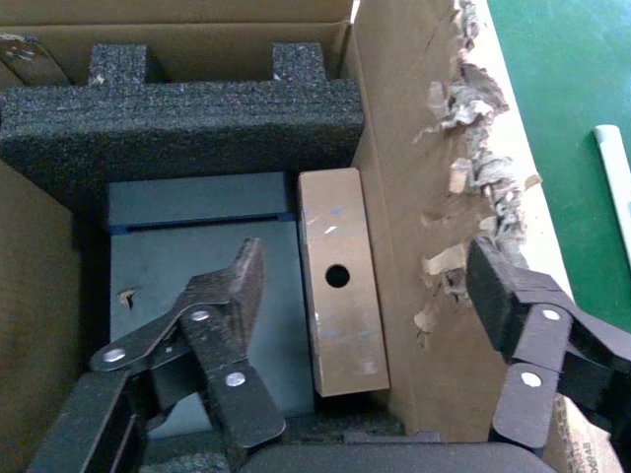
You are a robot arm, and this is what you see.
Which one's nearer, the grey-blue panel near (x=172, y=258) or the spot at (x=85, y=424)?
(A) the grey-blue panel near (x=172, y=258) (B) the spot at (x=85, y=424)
(B)
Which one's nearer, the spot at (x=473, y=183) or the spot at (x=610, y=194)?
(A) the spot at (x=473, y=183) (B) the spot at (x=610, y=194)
(A)
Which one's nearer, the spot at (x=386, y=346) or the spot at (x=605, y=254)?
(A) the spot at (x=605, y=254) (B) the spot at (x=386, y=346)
(B)
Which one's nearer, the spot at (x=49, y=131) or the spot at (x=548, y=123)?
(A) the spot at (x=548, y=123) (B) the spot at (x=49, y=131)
(B)
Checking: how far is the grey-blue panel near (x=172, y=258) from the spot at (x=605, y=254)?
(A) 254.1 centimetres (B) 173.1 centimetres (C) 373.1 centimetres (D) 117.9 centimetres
(D)
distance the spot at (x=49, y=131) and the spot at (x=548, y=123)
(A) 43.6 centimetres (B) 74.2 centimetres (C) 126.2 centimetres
(C)
